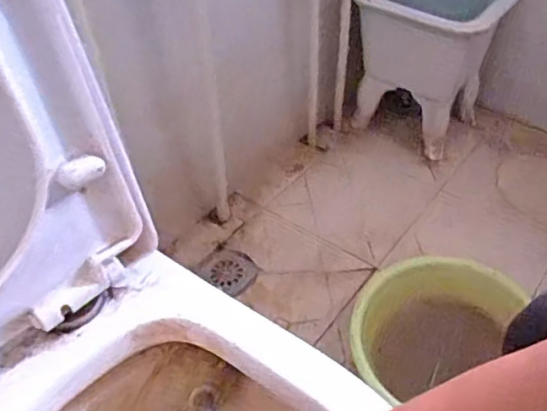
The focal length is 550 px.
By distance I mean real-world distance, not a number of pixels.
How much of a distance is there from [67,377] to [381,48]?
94.6cm

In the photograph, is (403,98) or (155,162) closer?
(155,162)

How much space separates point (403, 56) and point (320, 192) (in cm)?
36.1

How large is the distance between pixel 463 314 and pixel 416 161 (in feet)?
1.572

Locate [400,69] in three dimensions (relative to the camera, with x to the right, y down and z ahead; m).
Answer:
(0.294, -0.312, 1.238)

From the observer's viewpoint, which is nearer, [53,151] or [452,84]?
[53,151]

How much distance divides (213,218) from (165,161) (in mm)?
170

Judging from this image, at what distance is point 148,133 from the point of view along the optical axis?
1.044 m

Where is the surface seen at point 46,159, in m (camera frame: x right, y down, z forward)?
(-0.177, -0.037, 0.475)

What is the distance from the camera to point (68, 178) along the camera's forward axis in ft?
1.609

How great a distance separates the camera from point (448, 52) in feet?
3.914

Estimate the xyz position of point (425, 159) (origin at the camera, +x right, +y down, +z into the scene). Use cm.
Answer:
(36.7, -11.1, 128.8)

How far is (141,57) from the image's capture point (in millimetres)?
944

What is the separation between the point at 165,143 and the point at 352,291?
449 millimetres

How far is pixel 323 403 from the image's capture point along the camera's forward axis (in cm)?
49.9

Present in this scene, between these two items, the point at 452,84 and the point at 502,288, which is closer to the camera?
the point at 502,288

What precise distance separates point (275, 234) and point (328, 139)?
301 millimetres

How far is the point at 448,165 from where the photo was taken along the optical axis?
1.282m

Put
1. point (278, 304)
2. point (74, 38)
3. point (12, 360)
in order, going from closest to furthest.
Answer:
1. point (74, 38)
2. point (12, 360)
3. point (278, 304)

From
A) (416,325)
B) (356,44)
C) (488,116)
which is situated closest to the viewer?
(416,325)

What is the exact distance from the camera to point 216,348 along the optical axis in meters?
0.569

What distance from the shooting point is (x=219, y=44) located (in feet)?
3.598

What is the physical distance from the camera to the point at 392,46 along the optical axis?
47.56 inches
